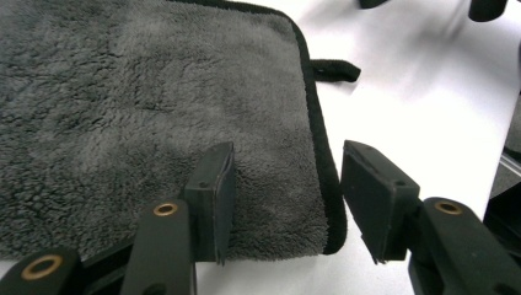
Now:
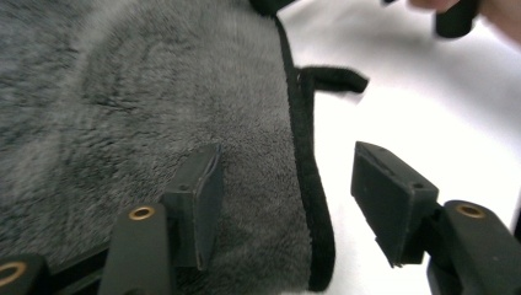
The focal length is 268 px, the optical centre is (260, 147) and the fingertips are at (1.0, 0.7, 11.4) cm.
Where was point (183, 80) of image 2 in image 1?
[212, 85]
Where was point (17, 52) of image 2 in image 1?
[69, 55]
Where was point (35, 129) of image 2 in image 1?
[91, 120]
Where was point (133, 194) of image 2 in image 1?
[172, 173]
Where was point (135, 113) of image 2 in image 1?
[173, 113]
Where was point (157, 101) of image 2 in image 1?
[191, 104]
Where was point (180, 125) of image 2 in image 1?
[211, 120]
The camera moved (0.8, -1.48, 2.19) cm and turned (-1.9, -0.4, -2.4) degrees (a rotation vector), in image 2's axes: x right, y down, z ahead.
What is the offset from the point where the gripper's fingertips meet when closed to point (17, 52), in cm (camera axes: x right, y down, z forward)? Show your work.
In image 1: (69, 55)
Lens distortion: small
Corrected for the turn = (69, 55) rotated by (1.9, 0.4, 2.4) degrees = (74, 37)
Shift in x = 74 − 17 = 57 px
Pixels from centre = 74 − 260 = -186 px
Depth = (focal length × move right − pixels from centre × move ahead) ÷ shift = (268 × 0.8 − (-186) × 2.19) ÷ 57 = (214.4 − (-407.34)) ÷ 57 = 621.74 ÷ 57 = 10.9 cm
Right of the camera = (x − centre x) × depth ÷ focal length = (17 − 260) × 10.9 ÷ 268 = -9.9 cm
Down from the camera = (y − centre y) × depth ÷ focal length = (52 − 147) × 10.9 ÷ 268 = -3.9 cm
Offset = (right, down, depth) − fingertips = (-9.9, -3.9, 10.9) − (1.0, 0.7, 11.4) = (-10.9, -4.6, -0.5) cm
Between the fingers? no
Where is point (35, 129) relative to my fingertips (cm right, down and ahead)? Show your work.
In image 1: (91, 120)
Lens distortion: small
Corrected for the turn = (91, 120) rotated by (1.9, 0.4, 2.4) degrees = (94, 104)
Shift in x = 94 − 35 = 59 px
Pixels from centre = 94 − 260 = -166 px
Depth = (focal length × move right − pixels from centre × move ahead) ÷ shift = (268 × 0.8 − (-166) × 2.19) ÷ 59 = (214.4 − (-363.54)) ÷ 59 = 577.94 ÷ 59 = 9.8 cm
Right of the camera ≈ -8.4 cm
Down from the camera ≈ -0.7 cm
Offset = (right, down, depth) − fingertips = (-8.4, -0.7, 9.8) − (1.0, 0.7, 11.4) = (-9.4, -1.4, -1.6) cm
Between the fingers? no
